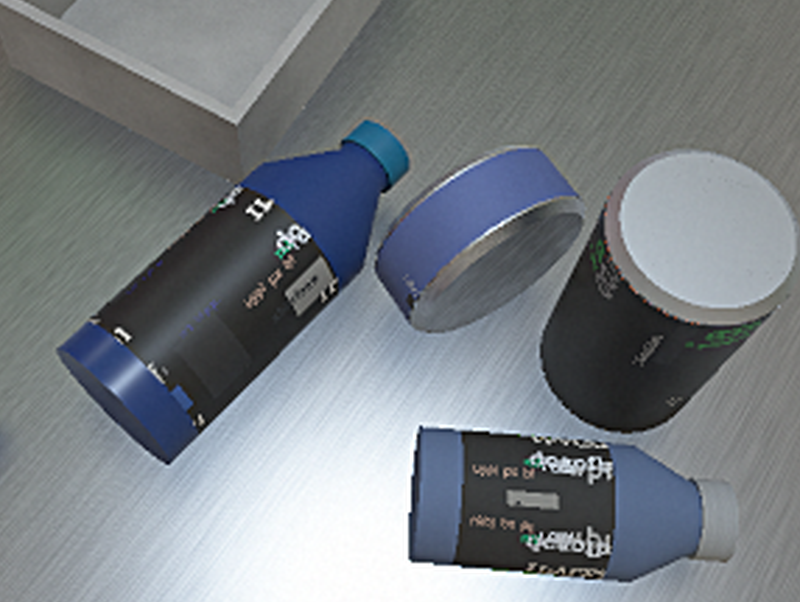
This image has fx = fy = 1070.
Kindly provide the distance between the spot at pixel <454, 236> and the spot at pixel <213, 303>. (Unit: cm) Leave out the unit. 9
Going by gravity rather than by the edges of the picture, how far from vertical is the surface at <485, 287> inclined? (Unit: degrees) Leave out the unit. 0
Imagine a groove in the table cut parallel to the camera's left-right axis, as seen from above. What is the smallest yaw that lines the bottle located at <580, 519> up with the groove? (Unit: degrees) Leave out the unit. 4
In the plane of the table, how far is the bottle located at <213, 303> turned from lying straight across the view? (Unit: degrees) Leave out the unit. 50
